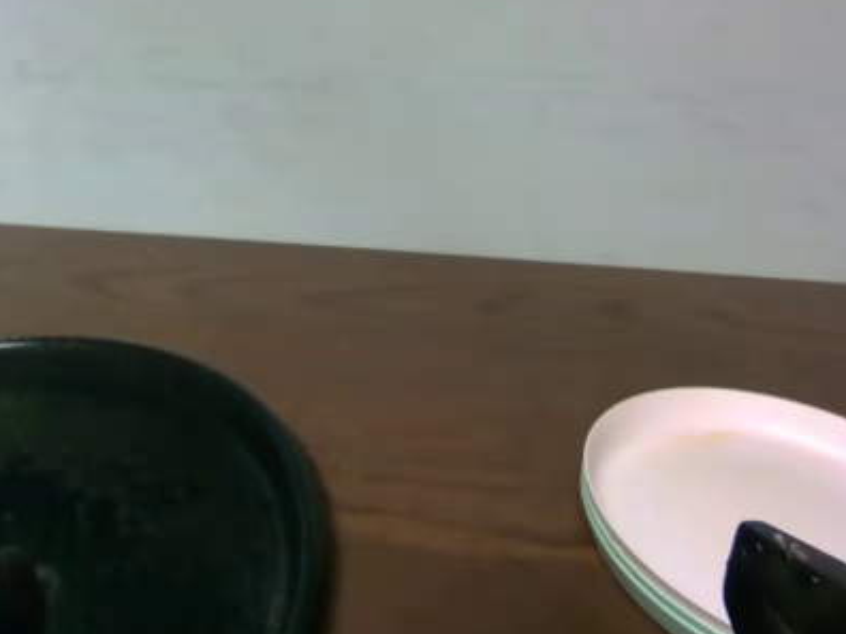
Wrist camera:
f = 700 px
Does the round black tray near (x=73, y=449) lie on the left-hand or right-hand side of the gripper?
My answer: left.

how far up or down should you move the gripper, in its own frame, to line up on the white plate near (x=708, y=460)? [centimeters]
Shift 13.6 centimeters down.

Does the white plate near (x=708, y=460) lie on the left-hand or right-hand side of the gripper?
My answer: right.

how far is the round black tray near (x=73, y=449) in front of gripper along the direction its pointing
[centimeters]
Around 24.1 centimeters forward.

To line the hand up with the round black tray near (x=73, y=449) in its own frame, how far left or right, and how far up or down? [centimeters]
You'd move 15.8 centimeters left and 13.7 centimeters down.

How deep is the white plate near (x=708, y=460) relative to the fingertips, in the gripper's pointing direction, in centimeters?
That'd be 23.1 centimeters.

